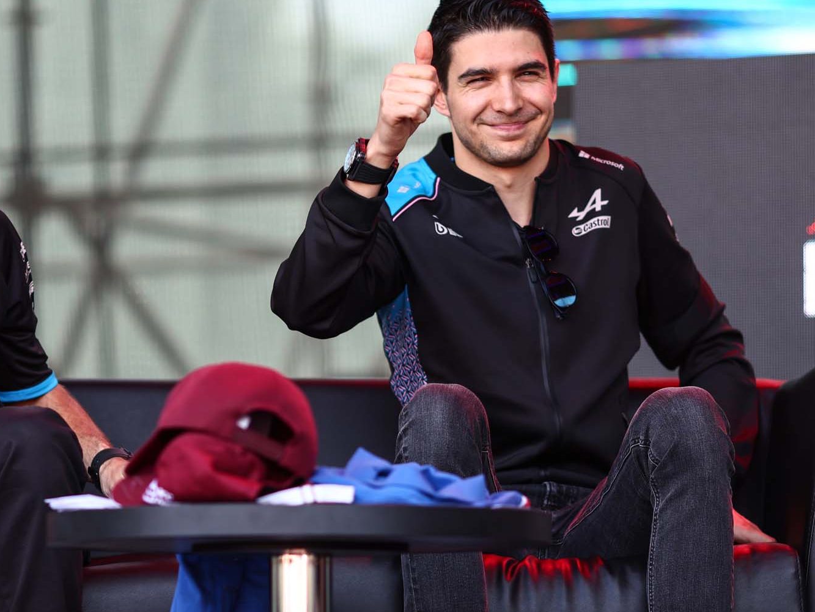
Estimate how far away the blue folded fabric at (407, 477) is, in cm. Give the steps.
Endpoints: (311, 477), (529, 505)
Real size ≈ 25.7 cm
Size in pixels = √((529 − 311)² + (505 − 477)²) = 220 px
Focal length ≈ 6580 px
Depth = focal length × real size / size in pixels = 6580 × 25.7 / 220 = 768.7 cm
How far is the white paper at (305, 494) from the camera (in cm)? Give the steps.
Endpoints: (259, 498), (355, 495)
Real size ≈ 11.2 cm
Size in pixels = √((355 − 259)² + (498 − 495)²) = 96 px
Depth = focal length × real size / size in pixels = 6580 × 11.2 / 96 = 767.7 cm
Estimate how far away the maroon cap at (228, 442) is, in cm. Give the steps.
Endpoints: (125, 468), (317, 466)
Real size ≈ 22.2 cm
Size in pixels = √((317 − 125)² + (468 − 466)²) = 192 px
Depth = focal length × real size / size in pixels = 6580 × 22.2 / 192 = 760.8 cm
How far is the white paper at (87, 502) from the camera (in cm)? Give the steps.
Endpoints: (45, 504), (115, 501)
Real size ≈ 8.1 cm
Size in pixels = √((115 − 45)² + (504 − 501)²) = 70 px
Depth = focal length × real size / size in pixels = 6580 × 8.1 / 70 = 761.4 cm
